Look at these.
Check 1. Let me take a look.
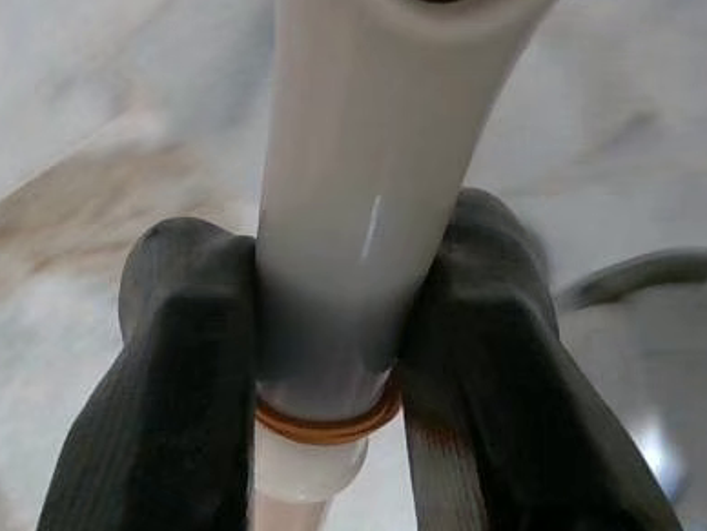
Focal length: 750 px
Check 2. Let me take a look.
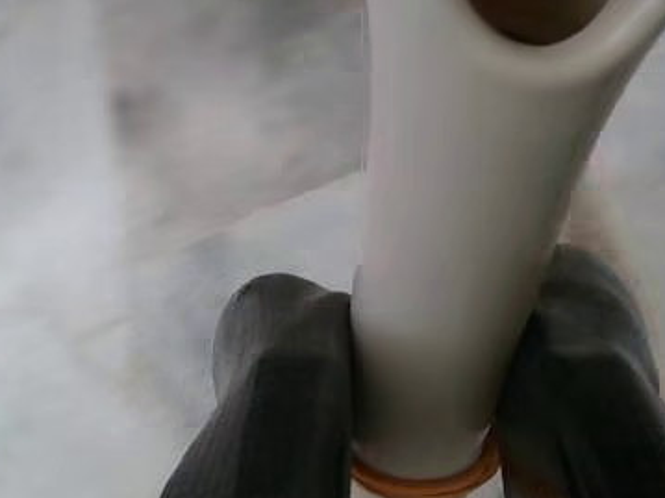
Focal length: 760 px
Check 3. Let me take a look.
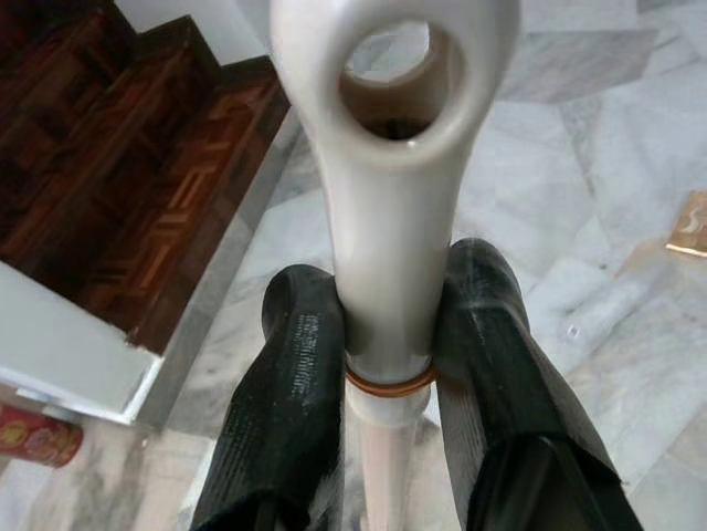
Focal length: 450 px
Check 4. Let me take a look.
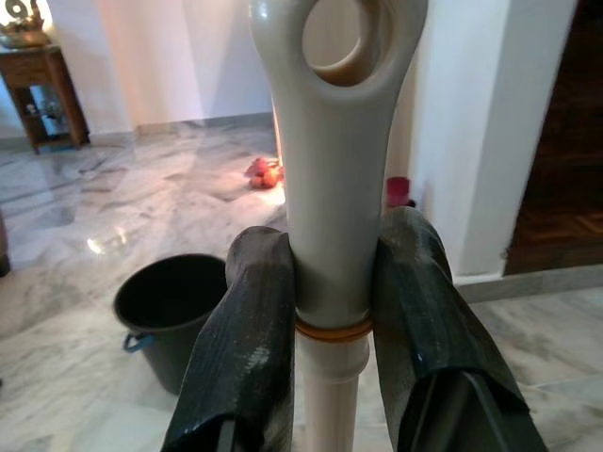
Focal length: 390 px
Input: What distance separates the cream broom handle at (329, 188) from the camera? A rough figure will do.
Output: Around 8cm.
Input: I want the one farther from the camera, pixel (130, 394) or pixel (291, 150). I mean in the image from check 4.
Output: It's pixel (130, 394).
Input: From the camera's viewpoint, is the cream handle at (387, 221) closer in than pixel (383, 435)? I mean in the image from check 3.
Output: yep
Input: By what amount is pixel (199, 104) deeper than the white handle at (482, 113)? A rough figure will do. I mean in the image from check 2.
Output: 60cm more distance.
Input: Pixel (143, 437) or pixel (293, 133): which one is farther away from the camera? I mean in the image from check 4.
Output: It would be pixel (143, 437).
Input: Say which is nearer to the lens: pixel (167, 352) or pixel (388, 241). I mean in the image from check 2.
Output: Pixel (388, 241), by the look of it.
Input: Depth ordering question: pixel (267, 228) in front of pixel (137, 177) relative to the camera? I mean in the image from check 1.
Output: yep
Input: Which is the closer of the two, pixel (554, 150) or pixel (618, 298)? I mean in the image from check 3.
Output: pixel (618, 298)
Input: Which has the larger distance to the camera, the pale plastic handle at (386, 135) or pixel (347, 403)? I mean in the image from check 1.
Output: Pixel (347, 403), it's more distant.
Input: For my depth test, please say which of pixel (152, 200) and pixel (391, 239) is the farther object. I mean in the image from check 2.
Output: Pixel (152, 200) lies farther out.
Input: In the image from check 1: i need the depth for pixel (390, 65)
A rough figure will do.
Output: The camera is 6cm from pixel (390, 65).
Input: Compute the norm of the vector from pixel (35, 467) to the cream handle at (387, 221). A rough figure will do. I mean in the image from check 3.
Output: That's roughly 145cm.
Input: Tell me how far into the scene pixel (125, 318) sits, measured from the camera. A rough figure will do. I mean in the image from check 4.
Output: About 87cm.
